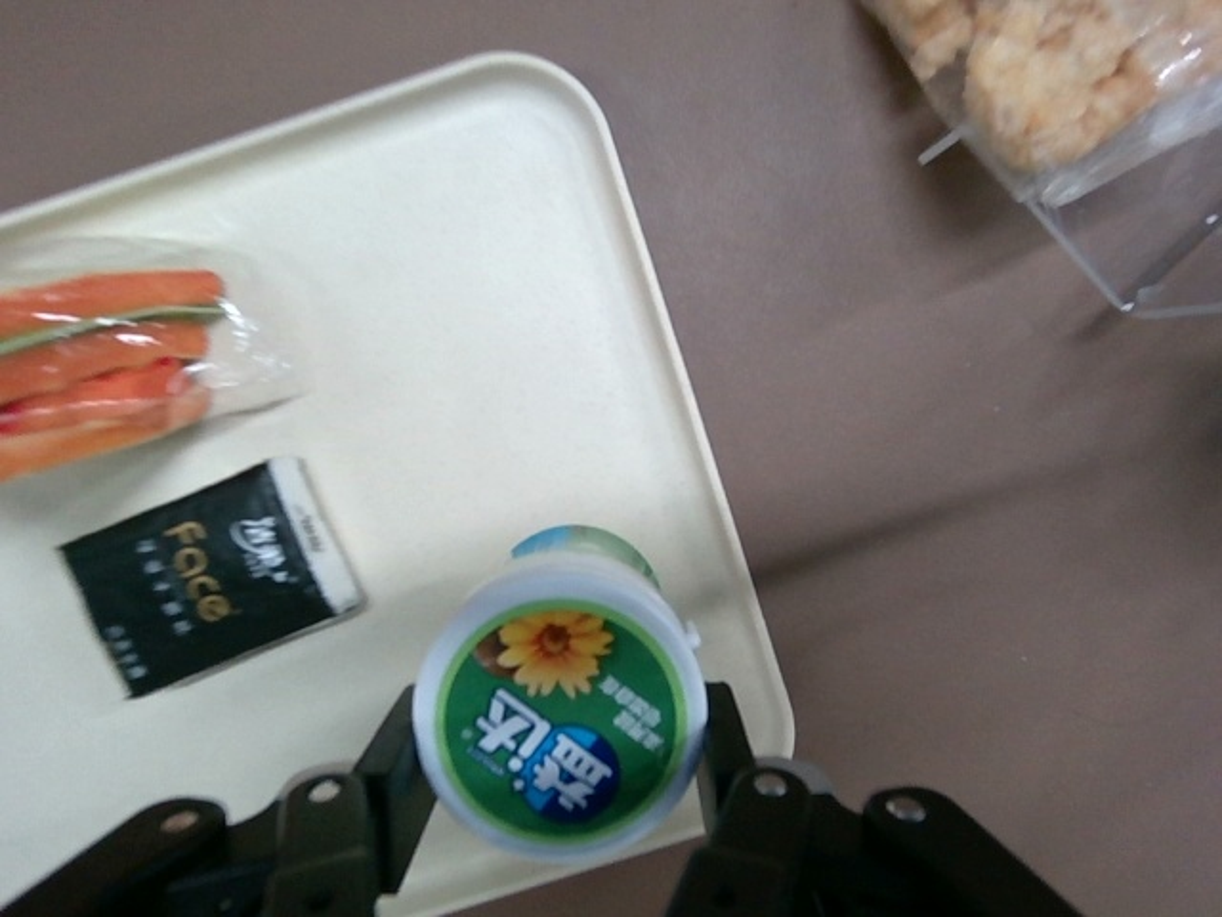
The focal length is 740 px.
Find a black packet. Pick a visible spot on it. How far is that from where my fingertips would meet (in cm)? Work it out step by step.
Where the fingertips would meet: at (573, 712), depth: about 15.5 cm
Black packet: at (209, 574), depth: about 22.6 cm
Ahead = object depth - fingertip depth = 22.6 - 15.5 = 7.1 cm
Right of the fingertips: about -11.7 cm
Down from the fingertips: about -1.8 cm
Total distance = sqrt(ahead^2 + right^2 + down^2) = sqrt(7.1^2 + (-11.7)^2 + (-1.8)^2) = 13.8 cm
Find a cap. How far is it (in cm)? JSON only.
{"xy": [566, 770], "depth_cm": 13.4}
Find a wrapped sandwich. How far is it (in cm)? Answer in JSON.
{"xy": [113, 371], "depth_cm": 21.4}
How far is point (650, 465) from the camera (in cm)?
25.1
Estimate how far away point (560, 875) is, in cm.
26.1
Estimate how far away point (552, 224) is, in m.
0.25
